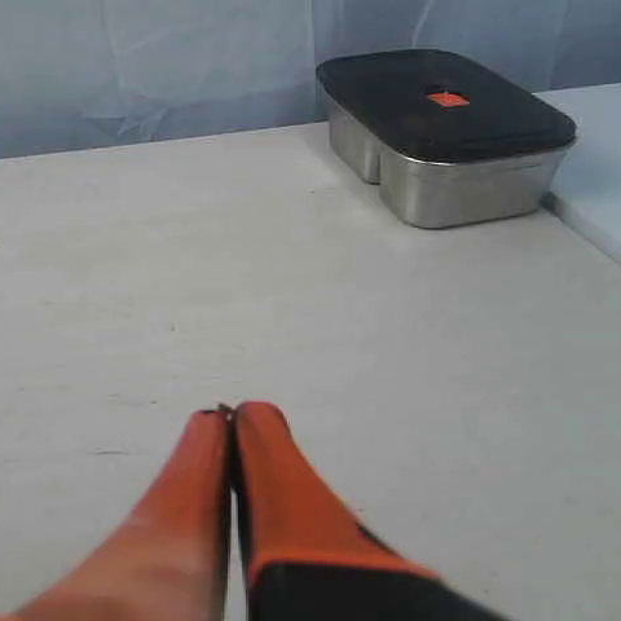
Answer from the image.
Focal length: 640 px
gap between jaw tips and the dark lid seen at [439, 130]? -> 435 mm.
